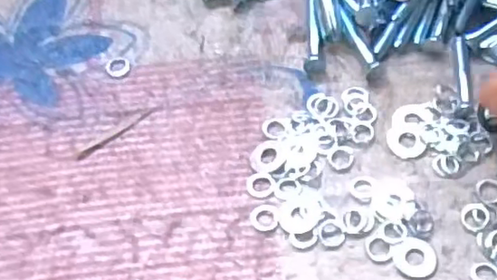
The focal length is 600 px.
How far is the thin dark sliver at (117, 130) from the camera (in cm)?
34.2
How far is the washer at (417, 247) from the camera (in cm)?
30.0
